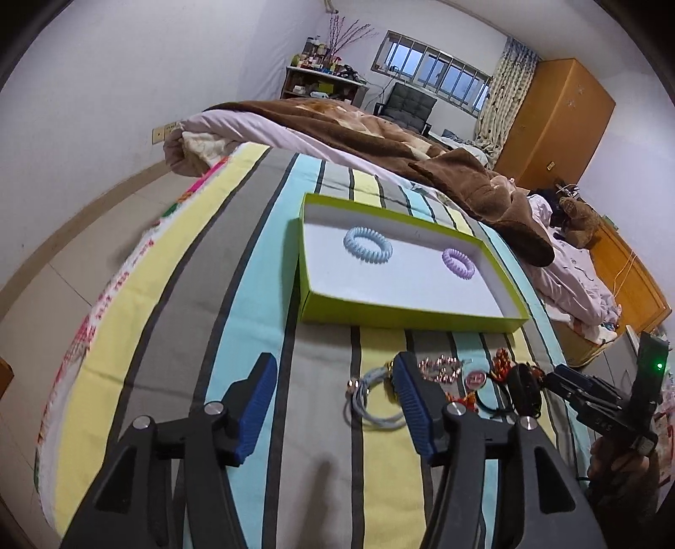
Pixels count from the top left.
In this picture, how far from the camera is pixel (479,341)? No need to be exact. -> About 25 cm
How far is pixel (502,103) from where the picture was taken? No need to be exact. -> About 161 cm
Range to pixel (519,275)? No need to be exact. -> About 40 cm
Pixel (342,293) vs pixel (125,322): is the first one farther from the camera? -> Yes
